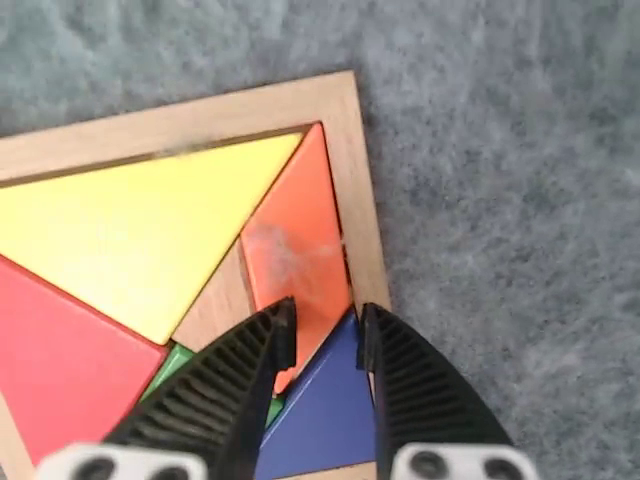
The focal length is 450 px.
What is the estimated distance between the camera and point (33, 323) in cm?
12.9

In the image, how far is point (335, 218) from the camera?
124 mm

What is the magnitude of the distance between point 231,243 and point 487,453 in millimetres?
80

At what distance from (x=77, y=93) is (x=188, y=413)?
0.279ft

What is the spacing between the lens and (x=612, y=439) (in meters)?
0.139

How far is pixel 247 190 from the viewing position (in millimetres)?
122

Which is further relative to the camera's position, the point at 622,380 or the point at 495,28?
the point at 622,380

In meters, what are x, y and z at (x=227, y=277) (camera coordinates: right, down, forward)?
(-0.025, 0.012, 0.129)

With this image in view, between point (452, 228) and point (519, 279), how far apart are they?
0.96 inches

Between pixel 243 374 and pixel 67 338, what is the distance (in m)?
0.065

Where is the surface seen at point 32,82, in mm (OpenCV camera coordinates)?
(-72, -39, 116)

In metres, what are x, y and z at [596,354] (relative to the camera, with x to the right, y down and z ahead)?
(0.081, 0.035, 0.132)

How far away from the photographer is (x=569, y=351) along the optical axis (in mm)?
132

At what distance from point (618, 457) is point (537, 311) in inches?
2.31

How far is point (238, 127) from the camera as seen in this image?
117 mm

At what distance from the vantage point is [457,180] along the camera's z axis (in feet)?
0.396

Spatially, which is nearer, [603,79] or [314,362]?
[603,79]

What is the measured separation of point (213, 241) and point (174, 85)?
0.042 metres

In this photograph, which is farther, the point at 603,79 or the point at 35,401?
the point at 35,401

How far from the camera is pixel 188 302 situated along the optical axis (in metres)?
0.130

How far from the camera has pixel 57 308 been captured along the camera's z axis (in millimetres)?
128
